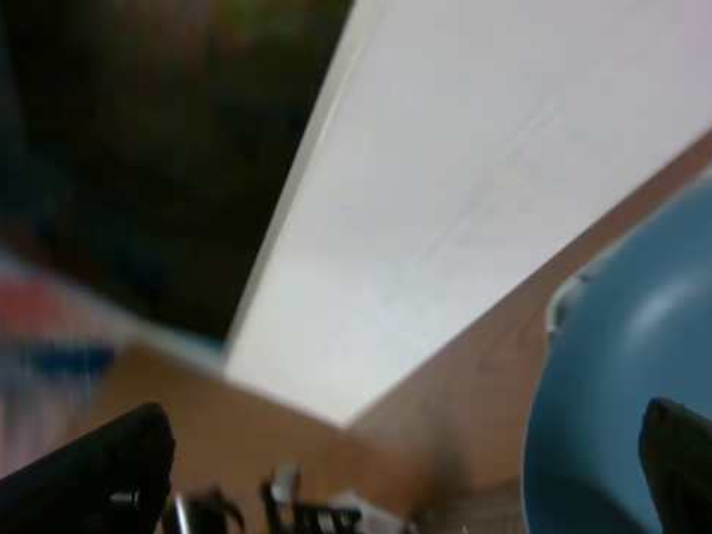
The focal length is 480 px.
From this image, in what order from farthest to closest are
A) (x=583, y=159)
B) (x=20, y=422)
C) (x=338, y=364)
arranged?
(x=20, y=422) → (x=338, y=364) → (x=583, y=159)

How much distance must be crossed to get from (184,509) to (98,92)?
1338 millimetres

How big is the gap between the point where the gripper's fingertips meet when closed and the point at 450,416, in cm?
66.7

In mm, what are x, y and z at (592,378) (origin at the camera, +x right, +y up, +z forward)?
(170, -80, 331)

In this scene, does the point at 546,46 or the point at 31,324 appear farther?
the point at 31,324

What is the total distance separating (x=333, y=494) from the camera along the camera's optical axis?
1113 millimetres

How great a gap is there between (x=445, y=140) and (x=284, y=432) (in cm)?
97.6

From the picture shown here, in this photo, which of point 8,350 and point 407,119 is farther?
point 8,350

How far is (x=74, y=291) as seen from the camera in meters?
1.331

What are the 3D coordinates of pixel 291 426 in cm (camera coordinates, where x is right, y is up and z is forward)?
(-16.7, -42.2, 129.1)

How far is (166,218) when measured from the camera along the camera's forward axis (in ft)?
4.400

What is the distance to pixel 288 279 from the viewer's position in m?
0.875

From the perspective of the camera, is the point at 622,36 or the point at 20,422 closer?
the point at 622,36

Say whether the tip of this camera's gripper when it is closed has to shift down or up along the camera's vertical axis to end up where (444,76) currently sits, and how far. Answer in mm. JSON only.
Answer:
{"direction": "up", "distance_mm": 233}

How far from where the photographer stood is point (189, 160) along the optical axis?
1.453 metres

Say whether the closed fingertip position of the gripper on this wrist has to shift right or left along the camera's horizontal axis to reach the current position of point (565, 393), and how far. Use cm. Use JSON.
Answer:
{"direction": "right", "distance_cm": 14.3}

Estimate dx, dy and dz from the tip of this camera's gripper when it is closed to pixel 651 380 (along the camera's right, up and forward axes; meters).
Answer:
(0.195, -0.044, 0.219)

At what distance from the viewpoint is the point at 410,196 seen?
632 millimetres

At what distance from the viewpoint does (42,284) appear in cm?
131.9

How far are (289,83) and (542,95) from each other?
4.459 ft

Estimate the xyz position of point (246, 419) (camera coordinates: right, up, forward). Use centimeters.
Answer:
(-27.8, -39.3, 127.1)

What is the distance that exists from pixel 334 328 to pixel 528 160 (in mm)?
538

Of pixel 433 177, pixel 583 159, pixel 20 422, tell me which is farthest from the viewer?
pixel 20 422

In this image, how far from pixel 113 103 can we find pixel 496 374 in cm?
138.2

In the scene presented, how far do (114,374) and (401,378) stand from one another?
0.730m

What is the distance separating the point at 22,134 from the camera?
136.0 centimetres

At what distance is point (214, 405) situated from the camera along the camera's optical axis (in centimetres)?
126.3
